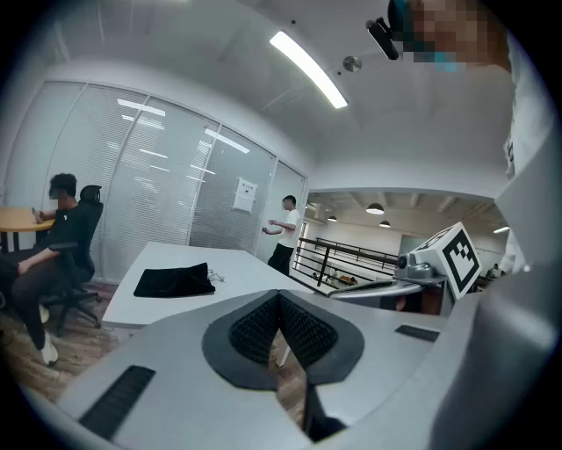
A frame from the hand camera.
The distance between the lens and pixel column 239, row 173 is 72.8 in.
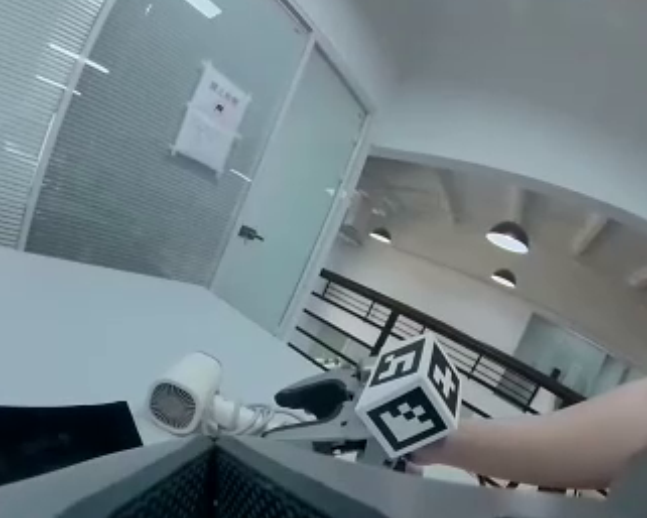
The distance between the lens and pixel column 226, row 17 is 50.2 in.
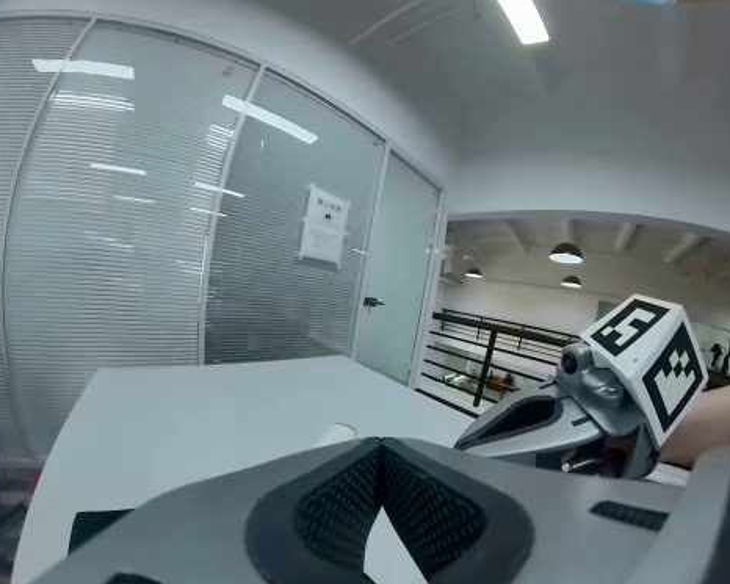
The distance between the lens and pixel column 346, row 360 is 41.9 in.
